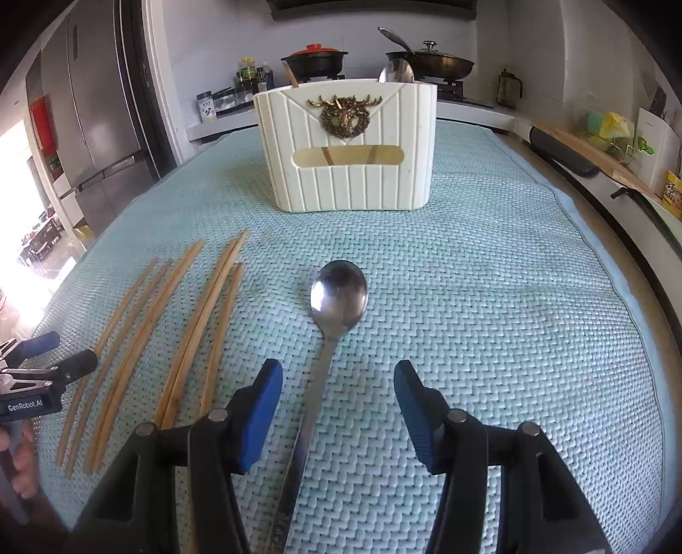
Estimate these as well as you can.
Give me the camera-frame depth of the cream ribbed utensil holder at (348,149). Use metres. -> About 0.198 m
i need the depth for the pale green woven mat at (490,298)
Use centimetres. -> About 16.1 cm
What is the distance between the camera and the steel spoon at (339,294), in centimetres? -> About 15.1 cm
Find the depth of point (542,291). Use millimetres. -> About 158 mm
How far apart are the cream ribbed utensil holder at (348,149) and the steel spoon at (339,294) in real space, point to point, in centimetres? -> About 13.2 cm
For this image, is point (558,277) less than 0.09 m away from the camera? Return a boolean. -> False
